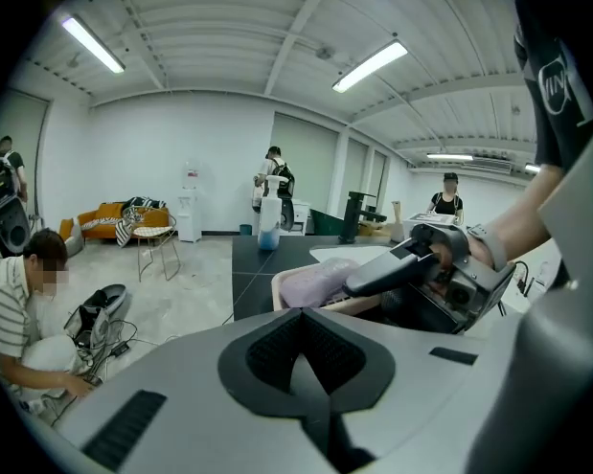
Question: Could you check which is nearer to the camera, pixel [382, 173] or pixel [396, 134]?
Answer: pixel [396, 134]

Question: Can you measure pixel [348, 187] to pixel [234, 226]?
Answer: 2.96 m

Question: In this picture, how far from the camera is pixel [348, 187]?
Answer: 3.57 m

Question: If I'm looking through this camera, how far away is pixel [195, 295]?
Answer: 1.16 m

